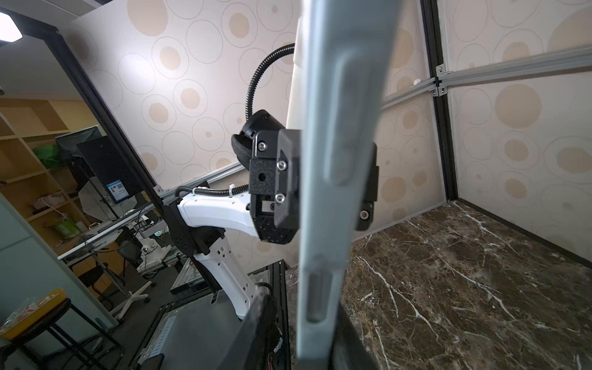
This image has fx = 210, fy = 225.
In this photo, does the surface at (x=500, y=207) lie less than 1.3 m from the point the shot was taken from? (yes/no)
=> yes
Give me the direct distance from the surface at (x=500, y=207) to the surface at (x=507, y=215). Round it. Use a full sentence.
=> Taking depth into account, the surface at (x=500, y=207) and the surface at (x=507, y=215) are 0.03 m apart.
hey which is further back, the surface at (x=274, y=165) or the surface at (x=72, y=285)
Use a full sentence.
=> Of the two, the surface at (x=274, y=165) and the surface at (x=72, y=285), the farther is the surface at (x=72, y=285).
Is the surface at (x=229, y=356) nearer to the camera than the surface at (x=173, y=329), or the other way round? Use a full sentence.
=> Depth-wise, of the surface at (x=173, y=329) and the surface at (x=229, y=356), the nearer is the surface at (x=229, y=356).
Depth reading at the surface at (x=507, y=215)? Round it. Use a full sentence.
=> The range from the camera to the surface at (x=507, y=215) is 0.65 m.
